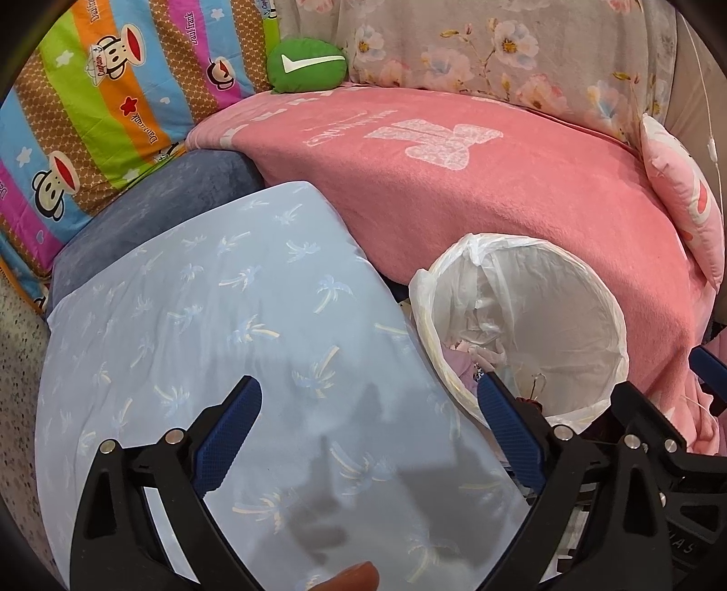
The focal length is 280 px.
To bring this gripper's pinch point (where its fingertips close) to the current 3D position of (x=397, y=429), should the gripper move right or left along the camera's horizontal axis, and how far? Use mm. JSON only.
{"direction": "right", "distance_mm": 22}

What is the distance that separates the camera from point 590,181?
1.210 feet

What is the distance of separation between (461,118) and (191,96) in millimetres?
922

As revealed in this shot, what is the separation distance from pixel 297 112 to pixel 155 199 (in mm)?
474

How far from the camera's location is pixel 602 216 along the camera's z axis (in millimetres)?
305

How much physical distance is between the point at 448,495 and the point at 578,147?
0.752 m

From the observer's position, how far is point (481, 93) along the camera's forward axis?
2.382 ft

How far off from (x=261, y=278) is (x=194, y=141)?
0.866 meters

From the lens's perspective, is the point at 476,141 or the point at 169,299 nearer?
the point at 169,299

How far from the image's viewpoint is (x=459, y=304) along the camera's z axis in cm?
36.9

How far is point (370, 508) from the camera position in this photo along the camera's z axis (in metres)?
0.162

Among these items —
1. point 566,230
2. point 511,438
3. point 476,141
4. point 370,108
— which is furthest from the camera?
point 370,108

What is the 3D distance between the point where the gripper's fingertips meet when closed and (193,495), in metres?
0.097

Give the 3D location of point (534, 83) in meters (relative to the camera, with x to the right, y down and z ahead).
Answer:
(0.518, -0.673, 0.570)

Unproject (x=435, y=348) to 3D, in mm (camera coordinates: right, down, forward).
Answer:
(55, 43, 226)

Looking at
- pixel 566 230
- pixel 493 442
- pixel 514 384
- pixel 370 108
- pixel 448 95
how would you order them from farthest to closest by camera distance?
1. pixel 448 95
2. pixel 370 108
3. pixel 514 384
4. pixel 566 230
5. pixel 493 442

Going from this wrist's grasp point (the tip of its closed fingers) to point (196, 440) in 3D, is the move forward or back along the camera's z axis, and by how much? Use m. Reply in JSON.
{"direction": "back", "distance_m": 0.065}

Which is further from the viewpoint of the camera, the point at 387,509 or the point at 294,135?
the point at 294,135

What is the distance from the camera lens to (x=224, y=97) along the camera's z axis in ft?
2.558

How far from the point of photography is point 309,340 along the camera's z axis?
258 mm

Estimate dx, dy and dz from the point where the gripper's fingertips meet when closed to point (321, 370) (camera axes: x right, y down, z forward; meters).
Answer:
(-0.042, 0.029, 0.107)

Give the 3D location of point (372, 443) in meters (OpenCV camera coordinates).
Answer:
(0.002, 0.113, 0.195)

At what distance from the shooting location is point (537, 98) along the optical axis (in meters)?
0.607

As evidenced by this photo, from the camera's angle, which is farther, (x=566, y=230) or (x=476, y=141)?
(x=476, y=141)

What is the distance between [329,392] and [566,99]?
99.3cm

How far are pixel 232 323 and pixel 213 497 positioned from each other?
18.2 centimetres

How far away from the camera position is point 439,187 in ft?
1.221
